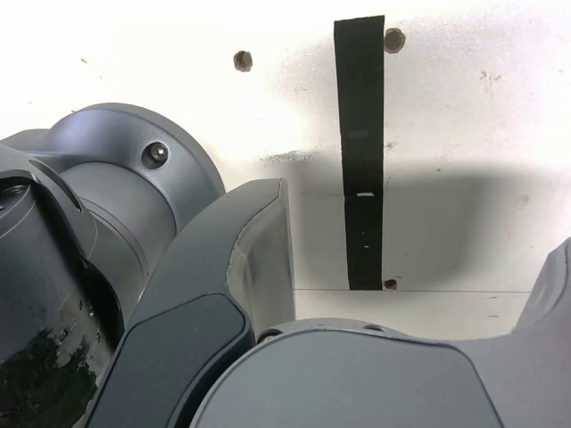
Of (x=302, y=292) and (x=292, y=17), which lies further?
(x=302, y=292)

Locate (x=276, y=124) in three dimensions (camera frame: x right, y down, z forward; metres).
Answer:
(-0.003, -0.043, 0.167)

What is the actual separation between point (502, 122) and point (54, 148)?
0.679 ft

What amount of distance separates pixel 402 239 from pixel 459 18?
4.23 inches

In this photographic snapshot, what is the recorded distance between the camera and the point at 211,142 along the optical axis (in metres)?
0.18

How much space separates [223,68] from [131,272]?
9.7 centimetres

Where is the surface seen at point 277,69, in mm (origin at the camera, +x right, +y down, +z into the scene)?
(-3, -64, 153)

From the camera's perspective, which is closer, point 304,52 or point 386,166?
point 304,52

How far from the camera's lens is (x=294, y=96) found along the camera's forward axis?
0.520 feet

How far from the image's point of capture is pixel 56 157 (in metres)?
0.16

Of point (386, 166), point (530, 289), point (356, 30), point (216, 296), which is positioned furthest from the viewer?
point (530, 289)

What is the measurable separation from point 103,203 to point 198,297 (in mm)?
90

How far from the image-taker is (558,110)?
0.479ft

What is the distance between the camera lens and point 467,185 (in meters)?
0.17

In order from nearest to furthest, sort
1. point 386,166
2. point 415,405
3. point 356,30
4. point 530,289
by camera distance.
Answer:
1. point 415,405
2. point 356,30
3. point 386,166
4. point 530,289

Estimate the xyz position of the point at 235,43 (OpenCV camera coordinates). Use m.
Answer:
(-0.021, -0.074, 0.150)

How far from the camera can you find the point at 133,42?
0.15 metres

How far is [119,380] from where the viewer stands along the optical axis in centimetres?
6.1

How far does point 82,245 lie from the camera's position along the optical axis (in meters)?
0.12

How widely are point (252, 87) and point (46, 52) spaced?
99 mm

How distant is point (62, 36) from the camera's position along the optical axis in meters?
0.16

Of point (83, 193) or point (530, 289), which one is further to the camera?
point (530, 289)

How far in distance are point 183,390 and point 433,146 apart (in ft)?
0.49
